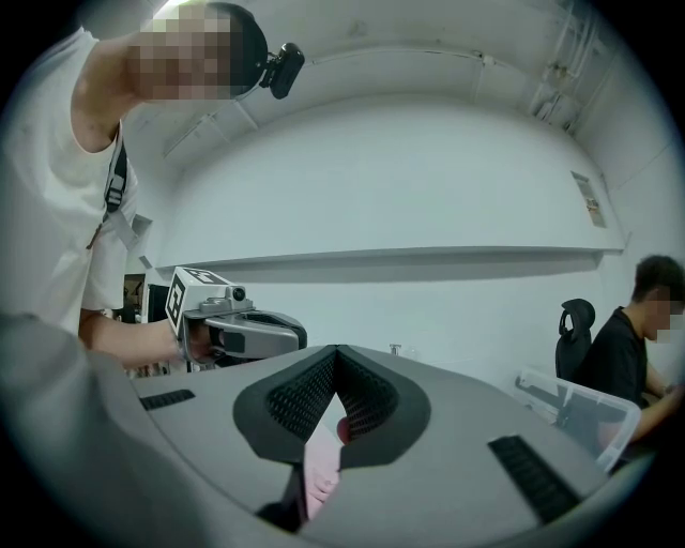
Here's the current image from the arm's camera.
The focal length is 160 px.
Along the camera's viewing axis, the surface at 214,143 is 57.1 in out.
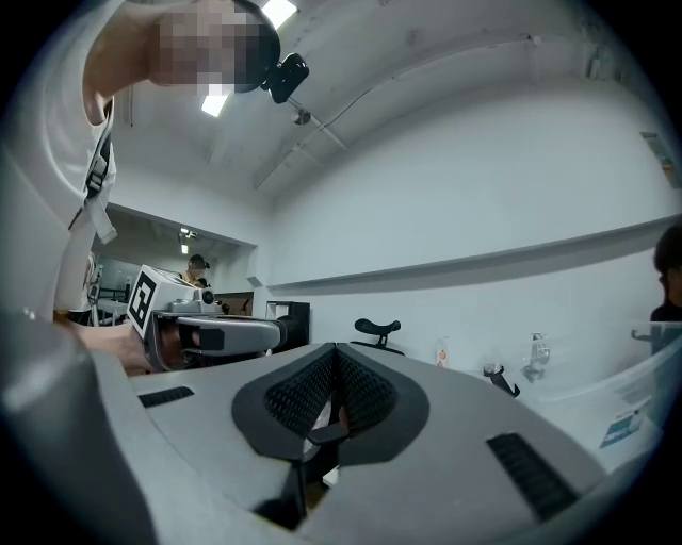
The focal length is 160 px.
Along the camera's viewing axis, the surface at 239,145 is 67.0 in out.
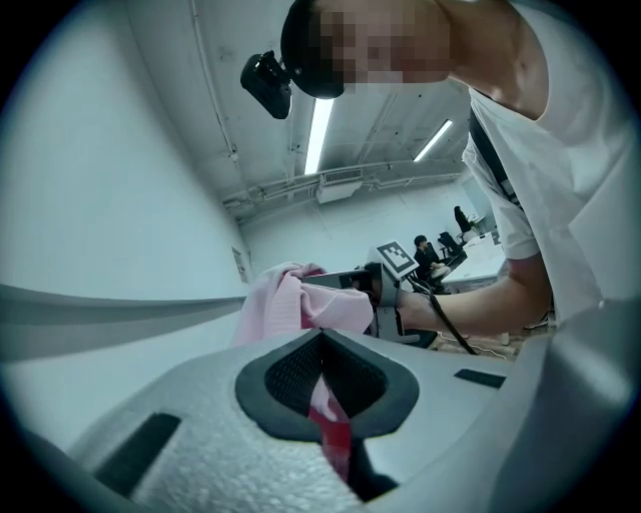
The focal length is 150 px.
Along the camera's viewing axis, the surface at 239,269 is 78.8 in out.
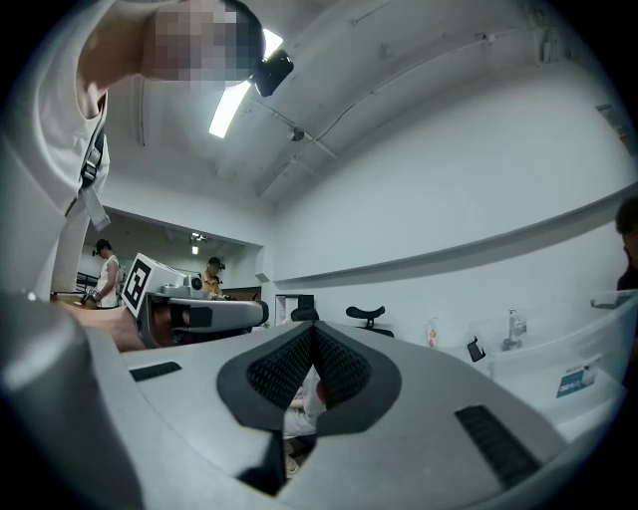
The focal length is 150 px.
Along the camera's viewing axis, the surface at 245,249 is 160.8 in out.
